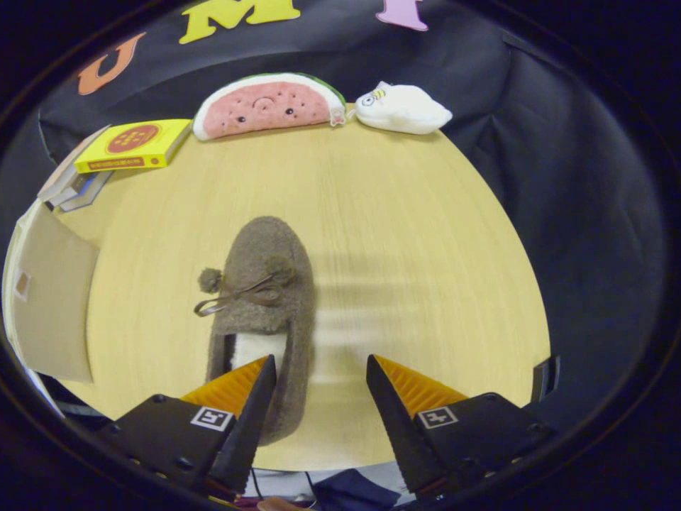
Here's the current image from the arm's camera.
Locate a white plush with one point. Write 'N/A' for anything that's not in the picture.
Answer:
x=402, y=108
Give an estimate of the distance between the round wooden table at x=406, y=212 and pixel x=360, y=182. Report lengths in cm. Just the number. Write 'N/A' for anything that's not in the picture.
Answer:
8.7
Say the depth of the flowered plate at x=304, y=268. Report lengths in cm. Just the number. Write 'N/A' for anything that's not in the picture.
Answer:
N/A
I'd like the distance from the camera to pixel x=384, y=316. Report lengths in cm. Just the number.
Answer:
22.3
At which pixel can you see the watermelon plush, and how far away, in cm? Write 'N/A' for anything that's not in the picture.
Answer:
x=267, y=104, 31.2 cm
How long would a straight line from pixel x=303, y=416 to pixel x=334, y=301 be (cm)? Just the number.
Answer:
13.6
